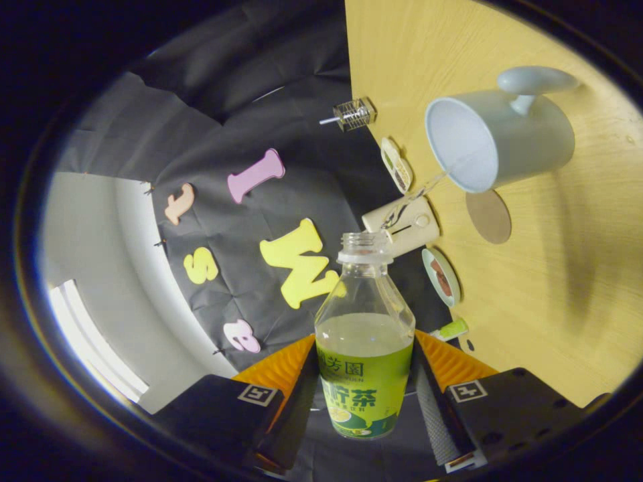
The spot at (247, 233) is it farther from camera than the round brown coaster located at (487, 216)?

yes

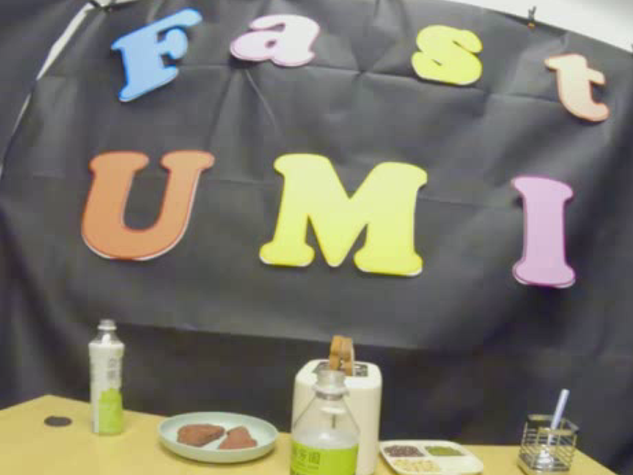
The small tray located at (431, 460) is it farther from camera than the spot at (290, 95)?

no

